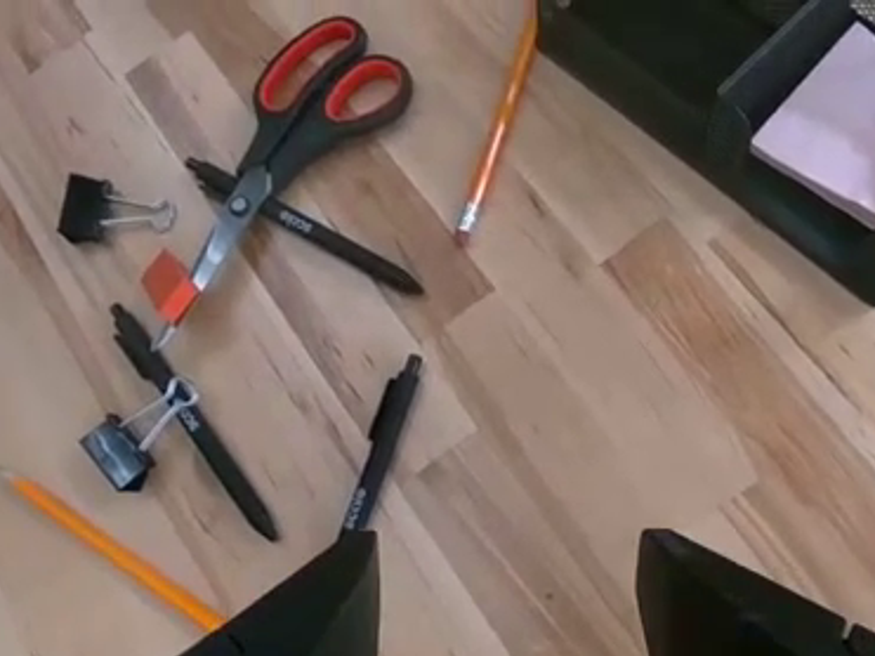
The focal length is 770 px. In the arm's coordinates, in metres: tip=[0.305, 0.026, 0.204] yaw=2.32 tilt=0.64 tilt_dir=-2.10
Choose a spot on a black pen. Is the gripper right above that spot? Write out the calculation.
Black pen: pixel (390, 423)
Where the gripper would land: (584, 603)
Gap right in the picture ≈ -0.080 m
Gap up in the picture ≈ 0.077 m
Picture right, in the arm's axes = (cos(yaw), sin(yaw)) = (cos(2.32), sin(2.32)) = (-0.681, 0.732)
Picture up, in the arm's axes = (-sin(yaw), cos(yaw)) = (-0.732, -0.681)
Move = gap right × picture right + gap up × picture up = -0.080 × (-0.681, 0.732) + 0.077 × (-0.732, -0.681) = (-0.002, -0.111) m
Target = tip + move = (0.305, 0.026) + (-0.002, -0.111) = (0.303, -0.085) m
Length of the move = √((-0.002)² + (-0.111)²) = 0.111 m
Lined up (within 0.02 m)? 0.111 ≥ 0.02, so no
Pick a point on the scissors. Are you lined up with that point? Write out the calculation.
Scissors: pixel (310, 121)
Where the gripper would land: (584, 603)
Gap right in the picture ≈ -0.122 m
Gap up in the picture ≈ 0.229 m
Picture right, in the arm's axes = (cos(yaw), sin(yaw)) = (cos(2.32), sin(2.32)) = (-0.681, 0.732)
Picture up, in the arm's axes = (-sin(yaw), cos(yaw)) = (-0.732, -0.681)
Move = gap right × picture right + gap up × picture up = -0.122 × (-0.681, 0.732) + 0.229 × (-0.732, -0.681) = (-0.085, -0.245) m
Target = tip + move = (0.305, 0.026) + (-0.085, -0.245) = (0.220, -0.219) m
Length of the move = √((-0.085)² + (-0.245)²) = 0.259 m
Lined up (within 0.02 m)? 0.259 ≥ 0.02, so no
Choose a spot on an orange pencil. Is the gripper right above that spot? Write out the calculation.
Orange pencil: pixel (128, 562)
Where the gripper would land: (584, 603)
Gap right in the picture ≈ -0.199 m
Gap up in the picture ≈ 0.018 m
Picture right, in the arm's axes = (cos(yaw), sin(yaw)) = (cos(2.32), sin(2.32)) = (-0.681, 0.732)
Picture up, in the arm's axes = (-sin(yaw), cos(yaw)) = (-0.732, -0.681)
Move = gap right × picture right + gap up × picture up = -0.199 × (-0.681, 0.732) + 0.018 × (-0.732, -0.681) = (0.122, -0.158) m
Target = tip + move = (0.305, 0.026) + (0.122, -0.158) = (0.427, -0.132) m
Length of the move = √(0.122² + (-0.158)²) = 0.200 m
Lined up (within 0.02 m)? 0.200 ≥ 0.02, so no
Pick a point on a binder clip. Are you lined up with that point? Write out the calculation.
Binder clip: pixel (90, 201)
Where the gripper would land: (584, 603)
Gap right in the picture ≈ -0.233 m
Gap up in the picture ≈ 0.195 m
Picture right, in the arm's axes = (cos(yaw), sin(yaw)) = (cos(2.32), sin(2.32)) = (-0.681, 0.732)
Picture up, in the arm's axes = (-sin(yaw), cos(yaw)) = (-0.732, -0.681)
Move = gap right × picture right + gap up × picture up = -0.233 × (-0.681, 0.732) + 0.195 × (-0.732, -0.681) = (0.016, -0.303) m
Target = tip + move = (0.305, 0.026) + (0.016, -0.303) = (0.321, -0.277) m
Length of the move = √(0.016² + (-0.303)²) = 0.303 m
Lined up (within 0.02 m)? 0.303 ≥ 0.02, so no
